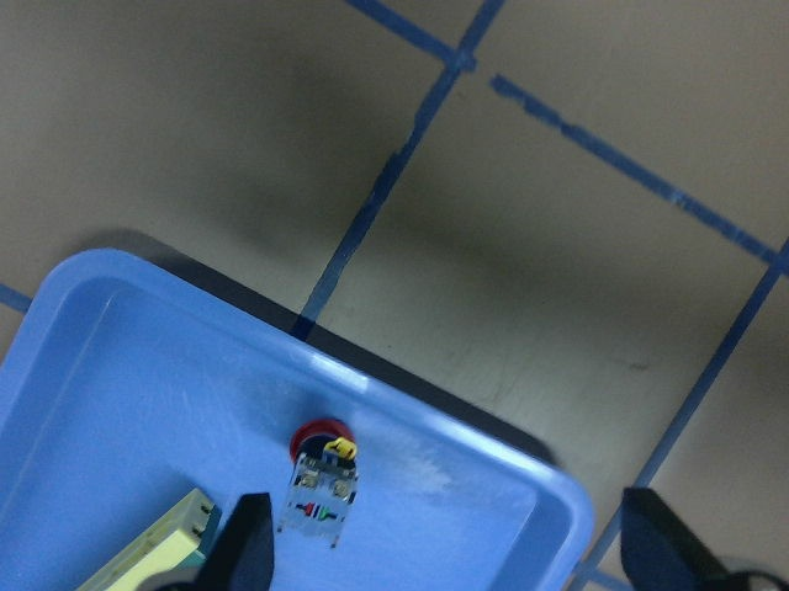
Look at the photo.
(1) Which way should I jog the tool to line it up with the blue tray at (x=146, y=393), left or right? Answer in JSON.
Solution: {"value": "left"}
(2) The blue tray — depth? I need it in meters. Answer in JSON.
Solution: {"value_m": 0.285}
